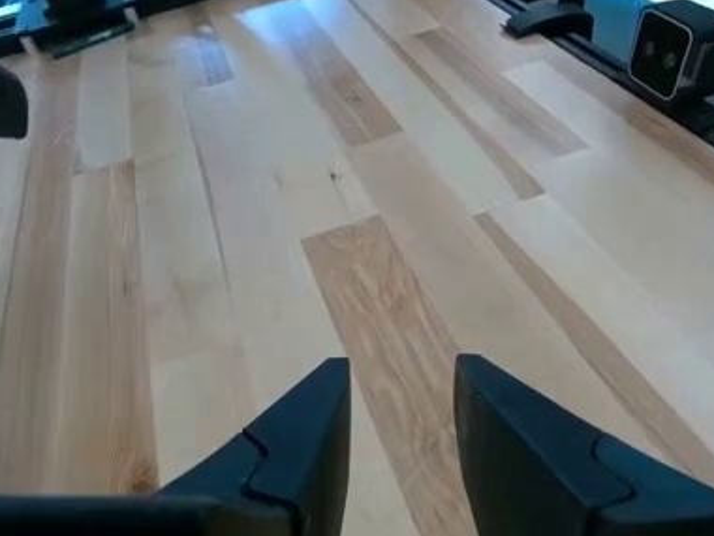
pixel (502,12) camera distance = 51.4 centimeters
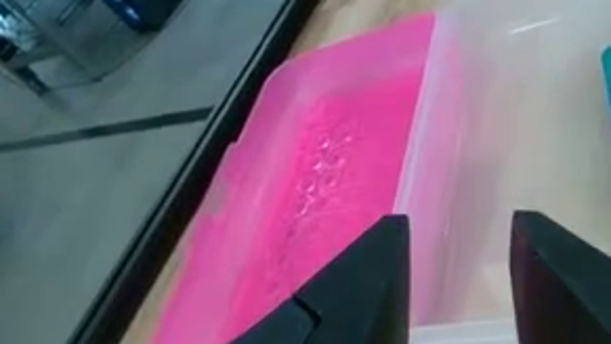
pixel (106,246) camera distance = 233.9 centimeters
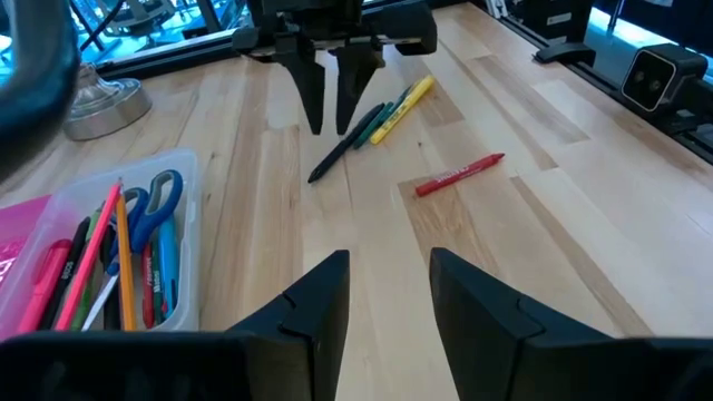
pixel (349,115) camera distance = 33.0 centimeters
